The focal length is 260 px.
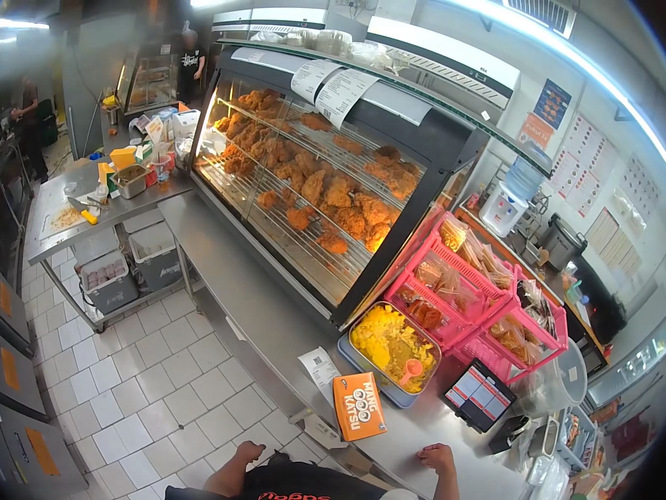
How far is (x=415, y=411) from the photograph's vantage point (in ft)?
2.046

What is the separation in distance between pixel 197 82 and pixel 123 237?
3.523 m

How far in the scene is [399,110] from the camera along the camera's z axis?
0.439 m

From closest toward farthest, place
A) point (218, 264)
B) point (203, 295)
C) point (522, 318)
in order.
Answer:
point (522, 318) → point (218, 264) → point (203, 295)

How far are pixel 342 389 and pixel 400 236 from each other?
394 millimetres

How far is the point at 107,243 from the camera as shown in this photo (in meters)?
1.104

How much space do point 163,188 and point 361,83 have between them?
3.295 ft

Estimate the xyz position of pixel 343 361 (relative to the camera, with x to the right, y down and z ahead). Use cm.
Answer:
(3.4, 33.0, 71.3)

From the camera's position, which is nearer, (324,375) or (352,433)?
(352,433)

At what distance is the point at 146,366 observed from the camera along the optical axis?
1.136 meters

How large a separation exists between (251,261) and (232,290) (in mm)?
141

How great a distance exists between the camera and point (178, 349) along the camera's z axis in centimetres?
128.4

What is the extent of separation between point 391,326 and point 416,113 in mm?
600

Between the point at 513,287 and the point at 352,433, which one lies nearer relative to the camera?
the point at 352,433

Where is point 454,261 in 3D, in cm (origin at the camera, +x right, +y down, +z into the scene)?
(32.3, 3.1, 63.0)

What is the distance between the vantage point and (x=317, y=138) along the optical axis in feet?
2.440

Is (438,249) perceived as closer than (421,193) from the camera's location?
No

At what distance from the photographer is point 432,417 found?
62.3 centimetres

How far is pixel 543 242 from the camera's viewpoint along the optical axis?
72.55 inches

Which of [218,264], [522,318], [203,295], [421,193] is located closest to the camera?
[421,193]

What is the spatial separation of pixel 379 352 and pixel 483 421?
47.2cm

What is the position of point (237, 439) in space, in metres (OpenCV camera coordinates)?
(-0.494, 1.038, 1.042)

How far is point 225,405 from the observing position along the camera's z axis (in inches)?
45.75
